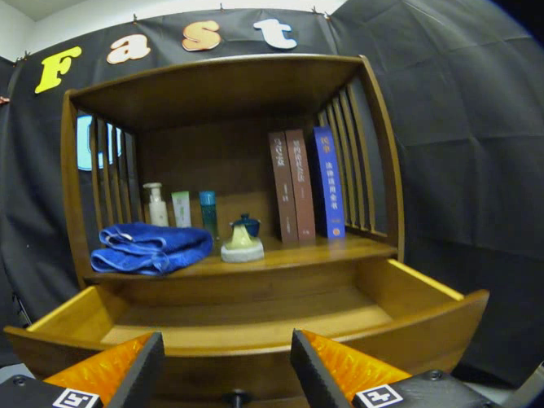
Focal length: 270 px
(1) Give the 3D distance separating pixel x=46, y=137 and the folded blue towel at x=148, y=247.
Solution: 109.8 cm
(2) Which one is more in the foreground, the pulled-out drawer at x=239, y=323 or the countertop at x=304, y=252?
Solution: the pulled-out drawer
(3) Which one is closer up, the folded blue towel at x=148, y=247 or pixel x=341, y=278?
Solution: the folded blue towel at x=148, y=247
(4) Estimate the distance from the camera to pixel x=100, y=373.
Solution: 7.0 cm
(5) Pixel x=46, y=137 or the small pale figurine at x=243, y=247, which one's closer?
Solution: the small pale figurine at x=243, y=247
(6) Pick the farther one: pixel x=335, y=398 or pixel x=32, y=282.
Solution: pixel x=32, y=282
(7) How much distance separates the camera from pixel x=144, y=296?
Solution: 45.8 cm
